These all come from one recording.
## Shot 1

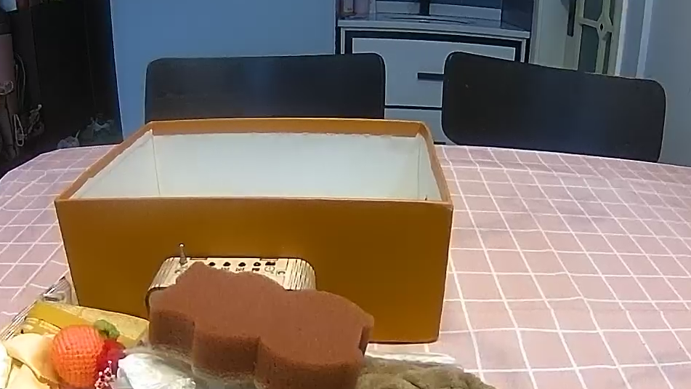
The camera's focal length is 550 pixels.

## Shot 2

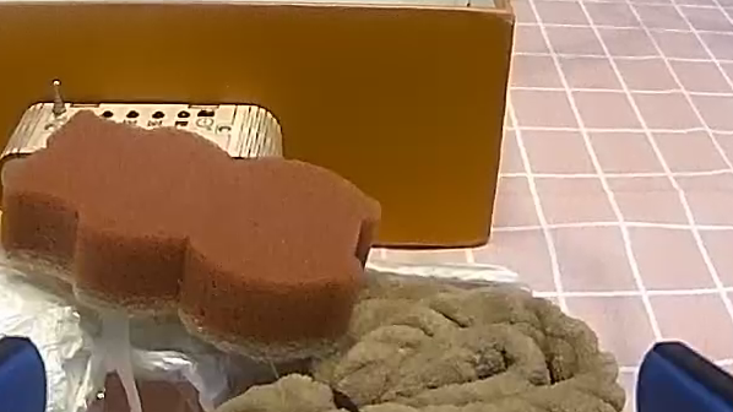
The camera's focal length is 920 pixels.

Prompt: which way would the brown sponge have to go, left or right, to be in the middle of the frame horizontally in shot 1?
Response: right

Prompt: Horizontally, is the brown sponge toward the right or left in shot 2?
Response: left

